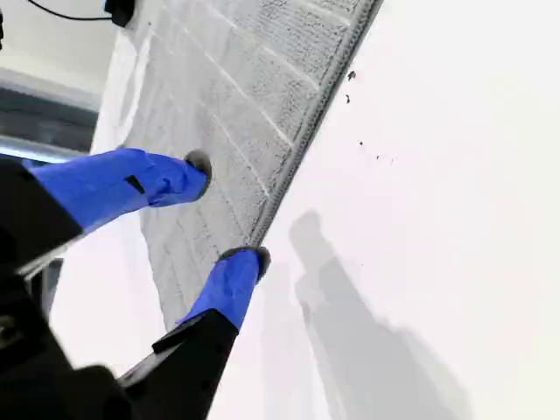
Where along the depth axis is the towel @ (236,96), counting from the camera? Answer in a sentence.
The towel @ (236,96) has a depth from the camera of 198 mm.
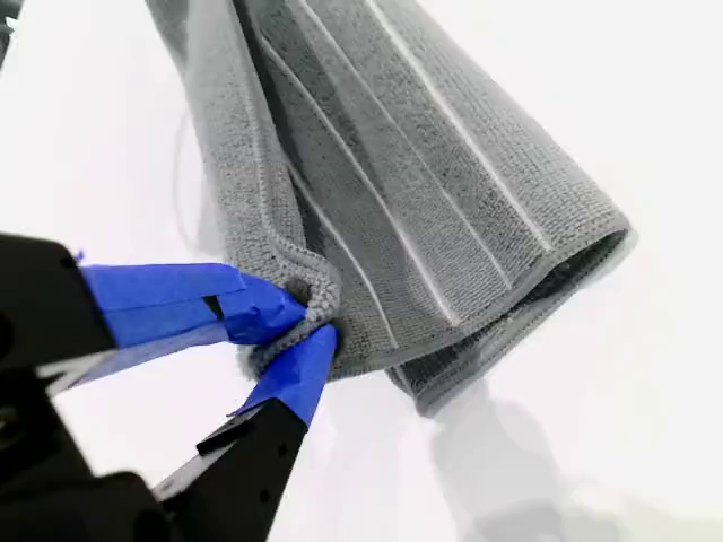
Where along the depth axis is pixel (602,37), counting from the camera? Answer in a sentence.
Pixel (602,37) has a depth from the camera of 165 mm.
